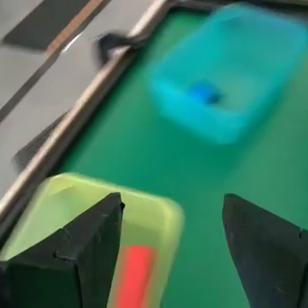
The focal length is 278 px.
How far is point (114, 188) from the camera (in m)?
0.248
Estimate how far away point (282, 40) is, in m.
0.370
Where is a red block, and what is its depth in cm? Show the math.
Position in the image: (136, 273)
Edges: (121, 275), (150, 279)
Span in the image = sqrt((150 - 121)**2 + (279 - 275)**2) = 29 px
True span ~ 2.7 cm
Distance = focal length * true span / span in the image = 278 * 2.7 / 29 = 25.9 cm
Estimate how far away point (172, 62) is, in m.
0.356
